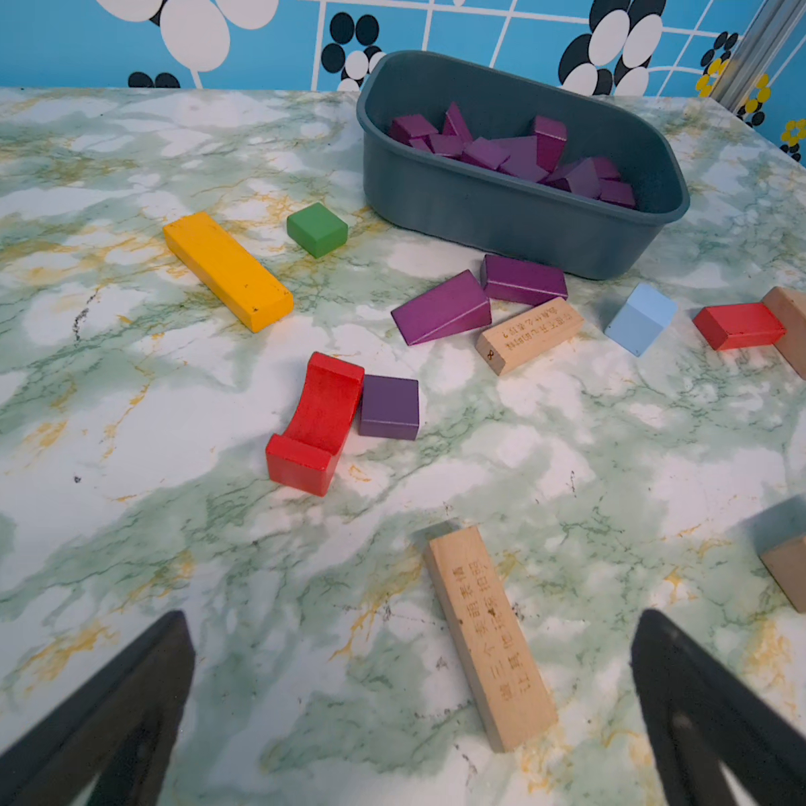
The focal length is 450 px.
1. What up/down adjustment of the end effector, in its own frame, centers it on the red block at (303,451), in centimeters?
For the arm to point straight at the red block at (303,451), its up/down shift in the gripper's frame is 3.0 cm down.
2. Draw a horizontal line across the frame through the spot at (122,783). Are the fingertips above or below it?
In the frame, the fingertips are above the spot at (122,783).
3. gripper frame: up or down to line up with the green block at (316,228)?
For pointing at the green block at (316,228), the required vertical shift in the gripper frame is up.
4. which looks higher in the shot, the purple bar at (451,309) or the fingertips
The purple bar at (451,309) is higher in the shot.
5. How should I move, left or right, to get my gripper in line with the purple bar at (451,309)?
With respect to the fingers, the purple bar at (451,309) is located on the right.
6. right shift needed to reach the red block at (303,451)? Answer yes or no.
no
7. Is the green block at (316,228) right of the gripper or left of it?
Measured against the claw, the green block at (316,228) lies left.
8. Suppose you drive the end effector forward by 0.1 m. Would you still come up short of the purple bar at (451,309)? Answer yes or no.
yes
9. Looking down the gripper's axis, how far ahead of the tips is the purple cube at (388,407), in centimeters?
The approach-axis offset between the TCP and the purple cube at (388,407) is 14.3 cm.
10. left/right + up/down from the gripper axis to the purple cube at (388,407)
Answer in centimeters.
The alignment correction needed for the purple cube at (388,407) in the gripper's own frame is 0.7 cm to the left and 3.2 cm down.
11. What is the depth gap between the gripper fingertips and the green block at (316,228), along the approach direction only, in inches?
The fingertips would draw even with the green block at (316,228) after a forward move of 10.1 in.
